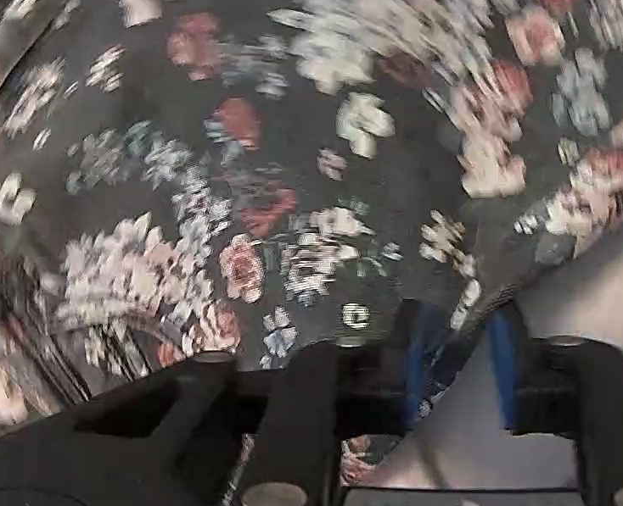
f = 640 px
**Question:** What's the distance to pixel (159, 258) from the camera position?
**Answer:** ~0.249 m

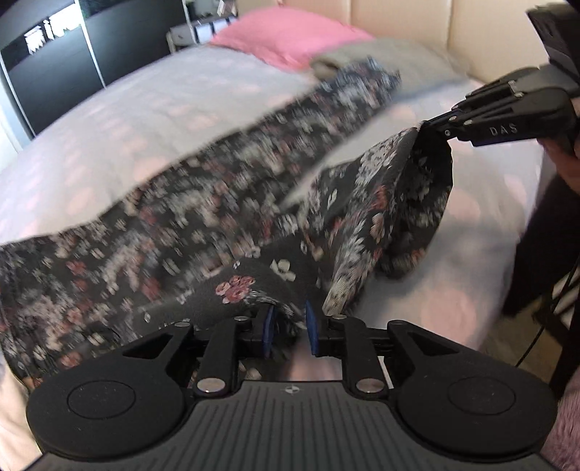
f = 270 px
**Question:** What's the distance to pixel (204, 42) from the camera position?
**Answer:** ~1.023 m

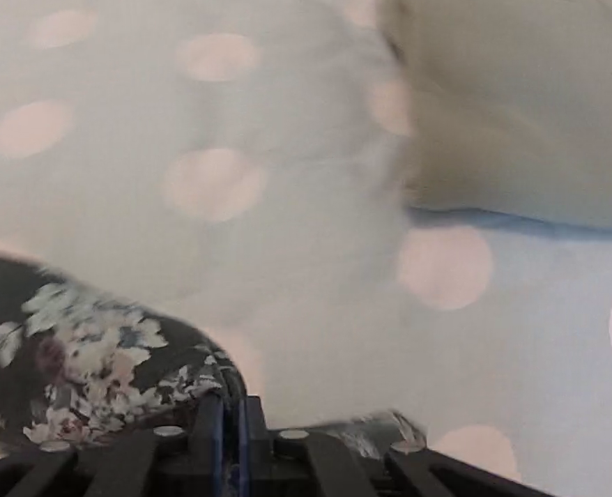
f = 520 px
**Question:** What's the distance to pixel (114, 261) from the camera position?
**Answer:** ~0.343 m

